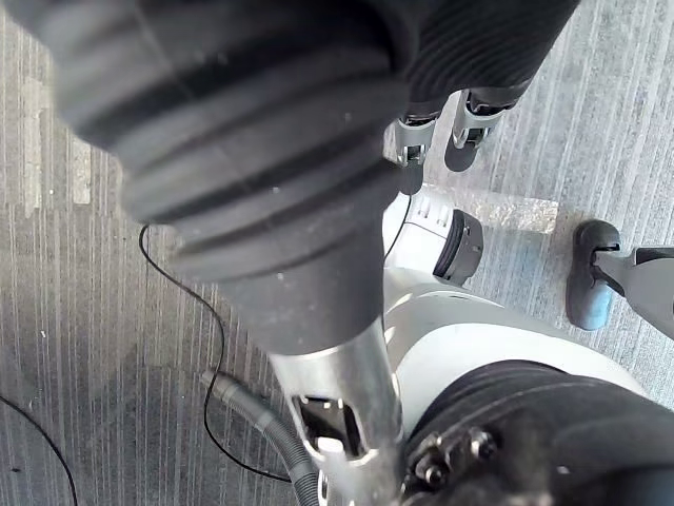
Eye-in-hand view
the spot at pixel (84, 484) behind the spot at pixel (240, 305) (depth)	64 centimeters
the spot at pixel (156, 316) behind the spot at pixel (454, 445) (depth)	53 centimeters
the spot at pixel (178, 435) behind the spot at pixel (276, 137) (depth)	61 centimeters
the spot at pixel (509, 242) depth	54 centimeters
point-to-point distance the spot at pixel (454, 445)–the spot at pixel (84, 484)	95 centimeters
